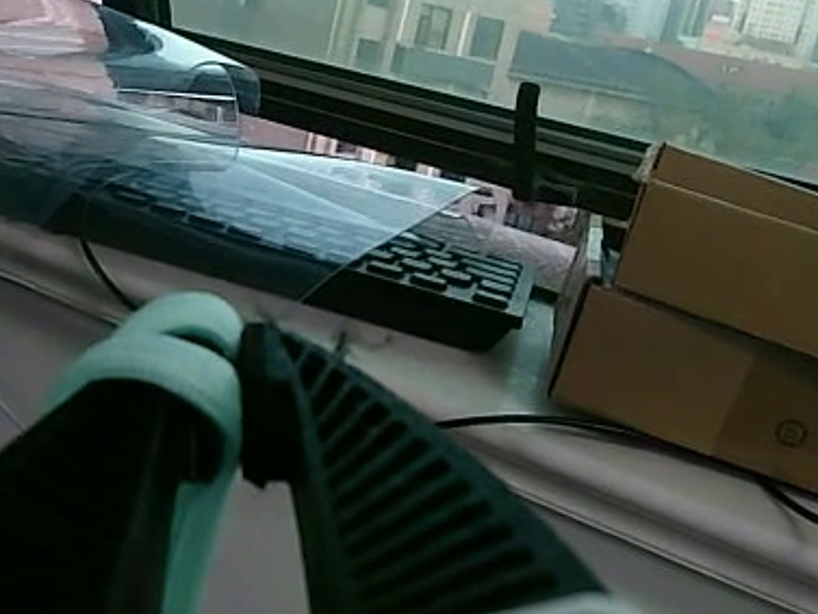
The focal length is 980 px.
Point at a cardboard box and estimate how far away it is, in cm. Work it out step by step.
Pixel: (701, 387)
Opposite edges: (760, 471), (800, 357)
Size in pixels = sqrt((800 - 760)^2 + (471 - 357)^2) = 121 px
True size: about 4.2 cm
Depth = focal length * true size / size in pixels = 980 * 4.2 / 121 = 34.0 cm
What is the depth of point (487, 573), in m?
0.087
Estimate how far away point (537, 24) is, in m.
0.614
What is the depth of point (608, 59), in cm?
60.4
